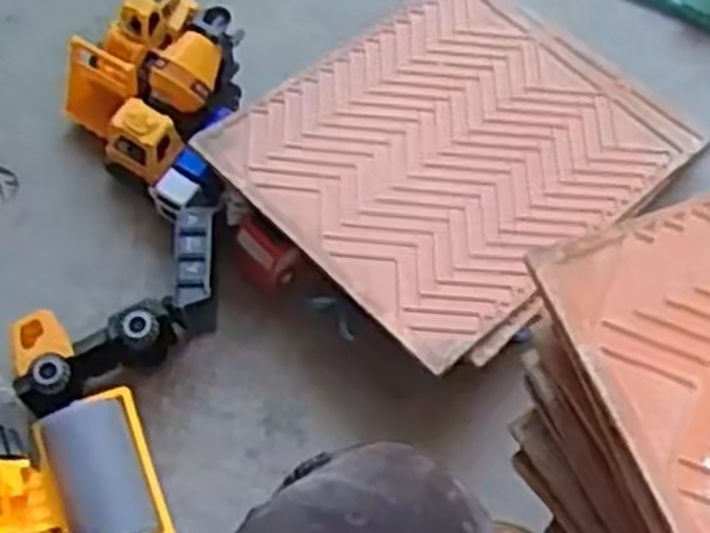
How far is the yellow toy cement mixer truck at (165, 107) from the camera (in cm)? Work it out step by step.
Edge pixels: (106, 160), (243, 33)
Physical span: about 15.5 cm
Span in pixels = sqrt((243 - 106)^2 + (160 - 33)^2) = 187 px
Focal length: about 1020 px
Distance from the camera = focal length * physical span / span in pixels = 1020 * 15.5 / 187 = 84.5 cm
